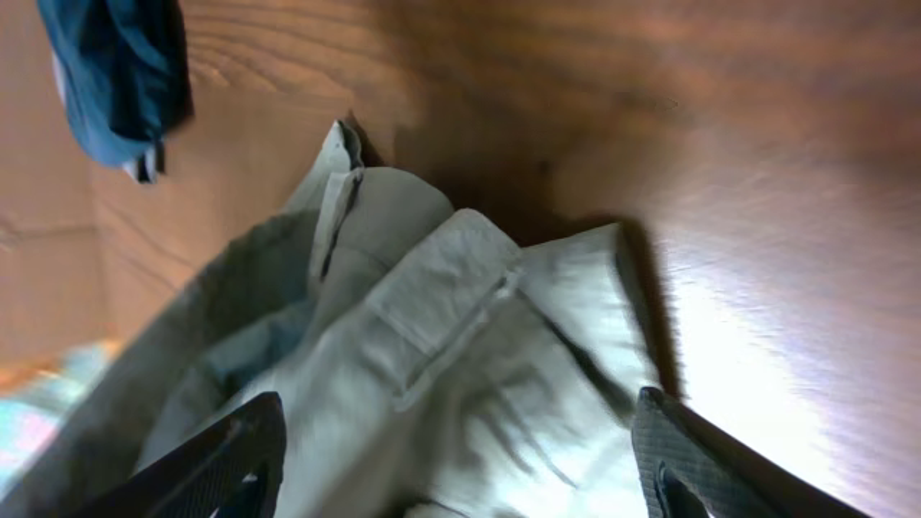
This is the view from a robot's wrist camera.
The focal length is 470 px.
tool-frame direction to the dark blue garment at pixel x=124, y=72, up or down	up
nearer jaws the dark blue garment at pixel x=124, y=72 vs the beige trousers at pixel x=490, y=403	beige trousers
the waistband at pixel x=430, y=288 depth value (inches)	6.6
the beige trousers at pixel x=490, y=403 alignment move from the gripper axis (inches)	right 0.6; down 2.7
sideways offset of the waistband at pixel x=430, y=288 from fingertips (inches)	left 0.4
